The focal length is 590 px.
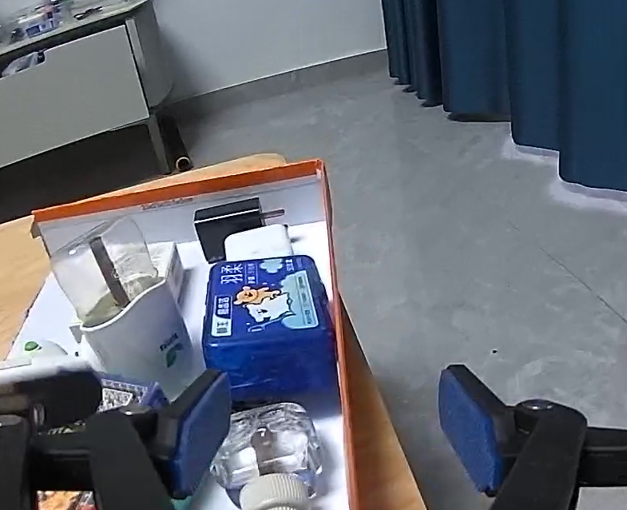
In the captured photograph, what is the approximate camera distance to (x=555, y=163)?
50.27 inches

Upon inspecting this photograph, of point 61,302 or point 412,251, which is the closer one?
point 61,302

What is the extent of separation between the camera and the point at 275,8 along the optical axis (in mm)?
1774

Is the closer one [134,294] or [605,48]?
[134,294]

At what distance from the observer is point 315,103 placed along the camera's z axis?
1826 millimetres

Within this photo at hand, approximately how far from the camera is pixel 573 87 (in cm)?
105.4

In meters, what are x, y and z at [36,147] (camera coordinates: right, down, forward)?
(-0.693, -0.263, 1.356)

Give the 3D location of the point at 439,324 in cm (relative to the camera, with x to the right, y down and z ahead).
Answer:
(19.8, 11.1, 92.3)

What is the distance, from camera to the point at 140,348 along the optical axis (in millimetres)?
294

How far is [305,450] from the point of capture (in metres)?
0.25

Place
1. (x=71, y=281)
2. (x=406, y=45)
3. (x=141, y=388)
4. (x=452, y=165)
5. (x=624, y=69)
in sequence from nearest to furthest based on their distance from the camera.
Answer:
(x=141, y=388) → (x=71, y=281) → (x=624, y=69) → (x=452, y=165) → (x=406, y=45)

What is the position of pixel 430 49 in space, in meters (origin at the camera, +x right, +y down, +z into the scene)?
(0.324, -0.574, 1.577)

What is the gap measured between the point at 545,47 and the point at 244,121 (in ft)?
3.12

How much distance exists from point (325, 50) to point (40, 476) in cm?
195.2

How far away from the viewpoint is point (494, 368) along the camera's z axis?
0.83 metres

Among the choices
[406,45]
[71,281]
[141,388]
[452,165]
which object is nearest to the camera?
[141,388]

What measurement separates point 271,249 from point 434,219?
85.3 centimetres

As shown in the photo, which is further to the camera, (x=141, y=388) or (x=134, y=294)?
(x=134, y=294)

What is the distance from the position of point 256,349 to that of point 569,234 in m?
0.94

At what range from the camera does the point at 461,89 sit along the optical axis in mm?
1501

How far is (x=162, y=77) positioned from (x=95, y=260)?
134.1cm

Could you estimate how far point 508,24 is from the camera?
1.23 m

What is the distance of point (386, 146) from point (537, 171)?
15.64 inches
